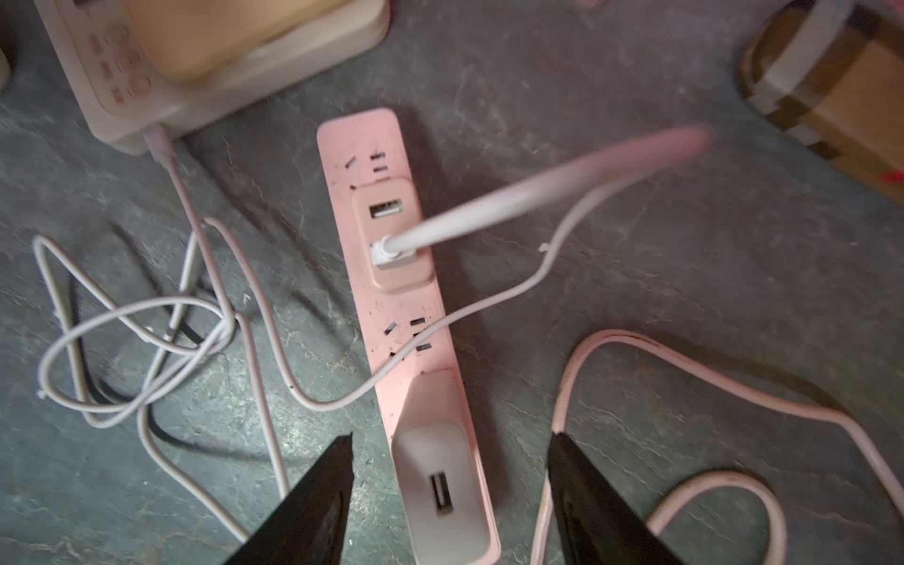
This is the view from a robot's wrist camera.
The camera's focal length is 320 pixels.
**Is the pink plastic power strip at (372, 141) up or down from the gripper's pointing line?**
up

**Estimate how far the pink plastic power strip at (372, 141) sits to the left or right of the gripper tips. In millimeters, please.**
41 left

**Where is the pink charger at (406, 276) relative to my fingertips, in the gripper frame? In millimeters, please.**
16 left, 34 up, 45 forward

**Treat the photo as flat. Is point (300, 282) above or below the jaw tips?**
above

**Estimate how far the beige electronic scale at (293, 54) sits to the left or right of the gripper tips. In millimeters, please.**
87 left

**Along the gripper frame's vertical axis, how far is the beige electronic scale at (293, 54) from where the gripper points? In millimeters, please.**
112 up

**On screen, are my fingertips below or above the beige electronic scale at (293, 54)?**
below

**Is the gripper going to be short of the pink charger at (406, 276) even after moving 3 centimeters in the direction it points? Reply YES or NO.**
YES

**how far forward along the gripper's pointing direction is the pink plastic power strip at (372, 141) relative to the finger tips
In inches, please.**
4.6

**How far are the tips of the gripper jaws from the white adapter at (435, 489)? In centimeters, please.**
1.9

